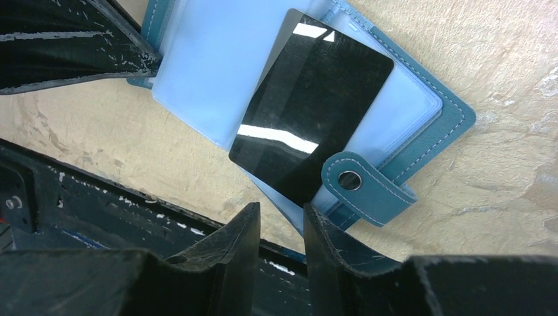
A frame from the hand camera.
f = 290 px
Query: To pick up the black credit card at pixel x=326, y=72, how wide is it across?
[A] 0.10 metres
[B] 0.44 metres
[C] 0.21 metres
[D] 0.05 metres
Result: D
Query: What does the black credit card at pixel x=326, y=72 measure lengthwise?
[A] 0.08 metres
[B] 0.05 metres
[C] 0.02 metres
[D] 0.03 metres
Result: A
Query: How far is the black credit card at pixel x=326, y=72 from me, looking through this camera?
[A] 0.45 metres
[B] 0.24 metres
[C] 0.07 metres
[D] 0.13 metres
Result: D
